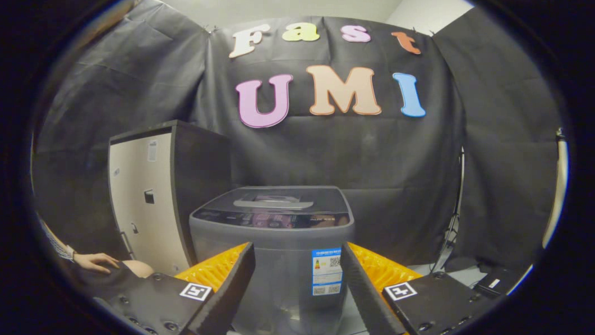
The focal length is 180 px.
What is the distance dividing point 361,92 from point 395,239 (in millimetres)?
823

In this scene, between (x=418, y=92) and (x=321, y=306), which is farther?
(x=418, y=92)

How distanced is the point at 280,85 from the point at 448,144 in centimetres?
91.2

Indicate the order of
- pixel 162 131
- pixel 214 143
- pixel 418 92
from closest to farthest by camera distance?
pixel 162 131 → pixel 214 143 → pixel 418 92

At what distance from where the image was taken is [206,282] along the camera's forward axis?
0.237ft

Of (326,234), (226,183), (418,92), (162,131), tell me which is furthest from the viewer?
(418,92)

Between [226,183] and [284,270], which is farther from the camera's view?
[226,183]

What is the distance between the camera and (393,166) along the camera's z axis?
74.2cm

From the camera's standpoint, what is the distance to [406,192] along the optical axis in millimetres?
737

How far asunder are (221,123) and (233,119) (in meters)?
0.073

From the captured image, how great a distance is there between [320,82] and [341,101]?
0.469 ft

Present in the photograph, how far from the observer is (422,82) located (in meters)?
0.713

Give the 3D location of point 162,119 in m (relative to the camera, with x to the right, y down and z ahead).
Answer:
(-0.629, -0.262, 0.657)

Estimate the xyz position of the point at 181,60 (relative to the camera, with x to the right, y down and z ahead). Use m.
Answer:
(-0.642, -0.677, 0.685)

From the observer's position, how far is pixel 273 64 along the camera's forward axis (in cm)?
80.6

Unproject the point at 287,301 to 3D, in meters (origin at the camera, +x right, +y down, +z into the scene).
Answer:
(-0.025, 0.333, 0.298)

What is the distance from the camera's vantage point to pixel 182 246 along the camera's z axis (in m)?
0.333

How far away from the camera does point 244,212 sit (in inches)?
14.96

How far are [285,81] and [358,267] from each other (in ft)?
2.929

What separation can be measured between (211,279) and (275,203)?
0.360 metres

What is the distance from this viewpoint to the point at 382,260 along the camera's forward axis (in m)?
0.099

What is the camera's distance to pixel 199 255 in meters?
0.339
